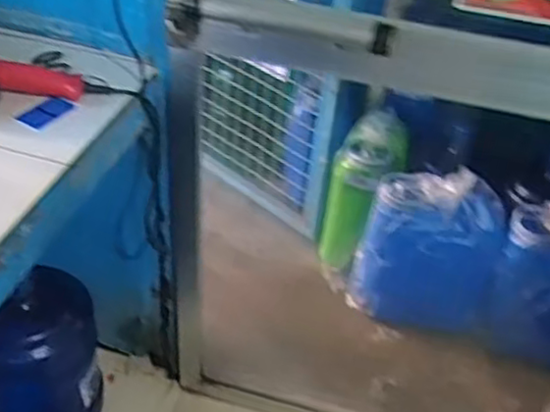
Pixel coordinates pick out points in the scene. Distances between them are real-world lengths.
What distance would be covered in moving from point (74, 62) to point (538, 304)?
1194mm

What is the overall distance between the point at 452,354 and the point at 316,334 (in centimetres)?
38.1

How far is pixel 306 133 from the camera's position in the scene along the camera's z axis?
1.944m

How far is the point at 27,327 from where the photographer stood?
50.65 inches

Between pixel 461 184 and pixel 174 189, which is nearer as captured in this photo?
pixel 174 189

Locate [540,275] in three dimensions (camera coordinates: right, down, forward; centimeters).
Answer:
(63.7, 16.6, 161.2)

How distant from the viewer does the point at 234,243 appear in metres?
2.095

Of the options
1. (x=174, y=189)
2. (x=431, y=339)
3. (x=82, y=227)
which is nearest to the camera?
(x=174, y=189)

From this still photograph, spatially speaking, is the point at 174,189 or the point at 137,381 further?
the point at 137,381

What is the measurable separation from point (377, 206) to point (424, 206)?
11.7 centimetres

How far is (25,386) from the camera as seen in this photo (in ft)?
4.166

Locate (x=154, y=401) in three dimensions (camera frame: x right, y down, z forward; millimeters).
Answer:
(-288, 468, 1600)

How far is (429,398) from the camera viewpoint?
1686mm

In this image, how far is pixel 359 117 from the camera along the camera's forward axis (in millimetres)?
2034

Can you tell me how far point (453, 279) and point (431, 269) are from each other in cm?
5.8

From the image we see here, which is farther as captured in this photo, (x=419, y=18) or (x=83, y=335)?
(x=419, y=18)

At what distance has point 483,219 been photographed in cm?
165.5

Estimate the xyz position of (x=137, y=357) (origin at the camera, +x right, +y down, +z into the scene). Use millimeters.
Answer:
(-343, 380, 1675)

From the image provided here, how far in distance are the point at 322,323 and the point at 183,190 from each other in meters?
0.722

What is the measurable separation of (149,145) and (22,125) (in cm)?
26.1

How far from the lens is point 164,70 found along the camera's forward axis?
1.120 m

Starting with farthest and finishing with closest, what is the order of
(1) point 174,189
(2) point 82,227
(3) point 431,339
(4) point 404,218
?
(3) point 431,339, (4) point 404,218, (2) point 82,227, (1) point 174,189

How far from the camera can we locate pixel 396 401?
5.466 ft
